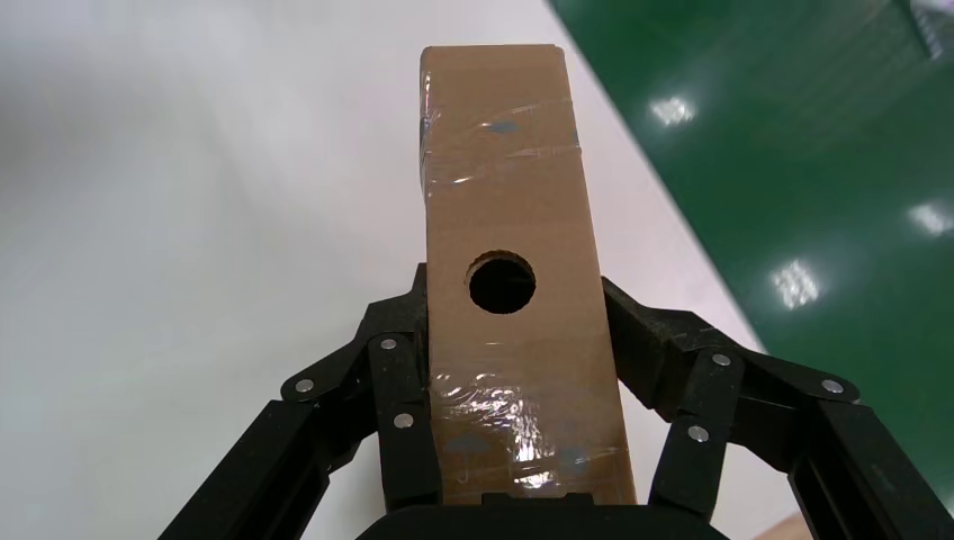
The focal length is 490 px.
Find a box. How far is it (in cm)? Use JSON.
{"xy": [506, 192], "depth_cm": 14.4}
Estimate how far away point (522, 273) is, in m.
0.143
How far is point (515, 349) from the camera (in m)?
0.127
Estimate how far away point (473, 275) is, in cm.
13.6
